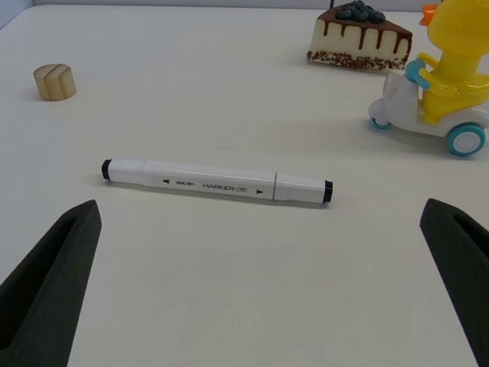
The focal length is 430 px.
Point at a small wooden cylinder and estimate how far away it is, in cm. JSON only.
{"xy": [55, 82], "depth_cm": 37.0}
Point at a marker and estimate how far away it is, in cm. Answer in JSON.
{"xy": [215, 181], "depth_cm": 28.0}
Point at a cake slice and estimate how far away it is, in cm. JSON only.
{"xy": [359, 36], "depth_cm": 40.4}
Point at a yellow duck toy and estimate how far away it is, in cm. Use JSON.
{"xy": [449, 82], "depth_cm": 29.4}
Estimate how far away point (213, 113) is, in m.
0.370
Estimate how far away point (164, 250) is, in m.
0.247
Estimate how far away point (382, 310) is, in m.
0.216
